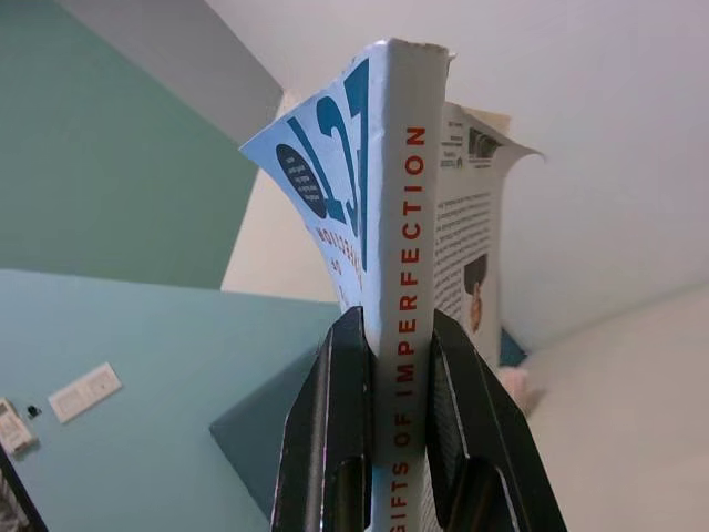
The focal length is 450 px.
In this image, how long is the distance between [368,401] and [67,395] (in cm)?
136.3

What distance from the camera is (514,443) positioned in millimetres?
66

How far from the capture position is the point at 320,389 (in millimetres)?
73

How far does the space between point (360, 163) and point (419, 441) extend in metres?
0.05

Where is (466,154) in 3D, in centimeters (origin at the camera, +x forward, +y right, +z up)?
(14.4, 3.5, 3.3)

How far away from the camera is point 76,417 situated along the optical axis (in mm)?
1137

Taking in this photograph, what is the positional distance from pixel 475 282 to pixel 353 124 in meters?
0.10

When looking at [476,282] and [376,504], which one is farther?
[476,282]

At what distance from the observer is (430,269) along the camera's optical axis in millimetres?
78

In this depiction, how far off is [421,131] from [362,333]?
0.123ft

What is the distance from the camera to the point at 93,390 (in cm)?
117.0

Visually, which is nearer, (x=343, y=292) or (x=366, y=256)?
(x=366, y=256)

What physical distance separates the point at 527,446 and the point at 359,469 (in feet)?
0.08

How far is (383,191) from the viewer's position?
0.239 ft

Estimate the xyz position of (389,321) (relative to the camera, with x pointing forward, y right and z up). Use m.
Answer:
(0.078, 0.006, -0.011)

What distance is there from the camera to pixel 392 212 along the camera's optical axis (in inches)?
2.90

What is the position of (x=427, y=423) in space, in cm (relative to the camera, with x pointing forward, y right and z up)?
(8.4, 1.3, -3.1)

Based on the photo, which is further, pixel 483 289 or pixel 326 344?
pixel 483 289

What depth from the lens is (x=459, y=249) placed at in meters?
0.15

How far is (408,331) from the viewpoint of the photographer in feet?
0.26
